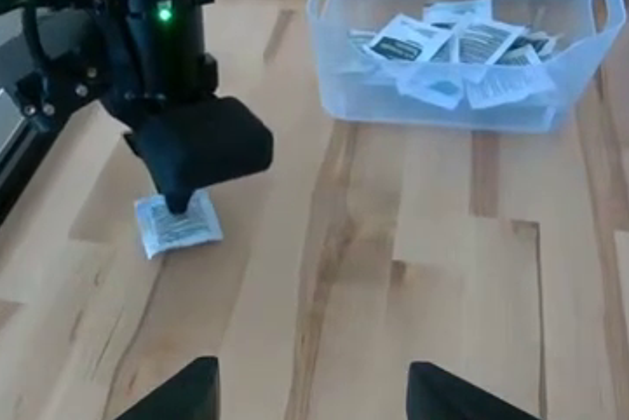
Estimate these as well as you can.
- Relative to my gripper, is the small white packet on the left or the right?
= left
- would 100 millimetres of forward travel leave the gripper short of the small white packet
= yes
